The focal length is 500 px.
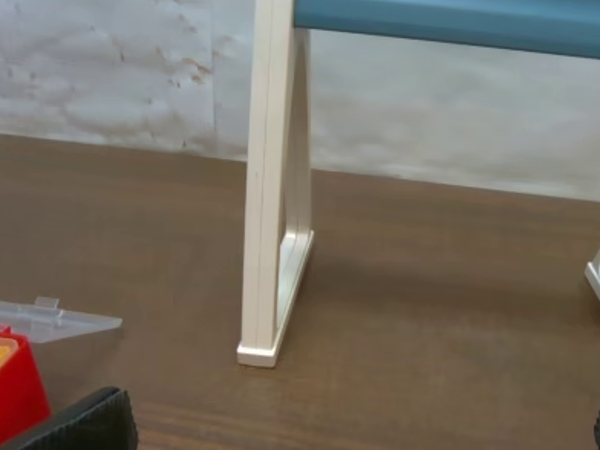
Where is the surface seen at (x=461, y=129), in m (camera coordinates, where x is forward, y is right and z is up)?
(0.584, 0.194, 0.115)

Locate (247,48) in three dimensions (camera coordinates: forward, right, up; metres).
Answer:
(0.591, -0.058, 0.202)

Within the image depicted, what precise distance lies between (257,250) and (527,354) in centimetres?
21.4

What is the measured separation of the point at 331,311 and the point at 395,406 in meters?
0.102

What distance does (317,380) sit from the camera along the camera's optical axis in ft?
1.100

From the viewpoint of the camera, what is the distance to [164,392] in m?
0.326

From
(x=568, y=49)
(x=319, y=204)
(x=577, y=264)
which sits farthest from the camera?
(x=319, y=204)

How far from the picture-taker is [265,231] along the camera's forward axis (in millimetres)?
316

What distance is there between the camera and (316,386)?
1.082ft

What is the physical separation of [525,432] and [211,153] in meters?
0.490

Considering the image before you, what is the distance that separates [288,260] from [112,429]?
0.335 meters

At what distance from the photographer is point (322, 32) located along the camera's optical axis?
57.2 cm

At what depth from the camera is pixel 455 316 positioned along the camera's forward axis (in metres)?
0.392

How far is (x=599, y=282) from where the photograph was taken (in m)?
0.412

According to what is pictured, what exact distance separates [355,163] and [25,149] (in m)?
0.404

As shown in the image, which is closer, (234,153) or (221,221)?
(221,221)

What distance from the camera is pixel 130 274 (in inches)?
17.09

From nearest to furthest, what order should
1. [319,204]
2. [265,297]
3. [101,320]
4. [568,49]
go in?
1. [568,49]
2. [265,297]
3. [101,320]
4. [319,204]

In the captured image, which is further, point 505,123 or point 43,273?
point 505,123

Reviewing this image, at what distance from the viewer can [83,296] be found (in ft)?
1.344

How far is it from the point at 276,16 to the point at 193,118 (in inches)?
14.84

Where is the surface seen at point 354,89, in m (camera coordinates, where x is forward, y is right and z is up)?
(0.591, 0.066, 0.159)
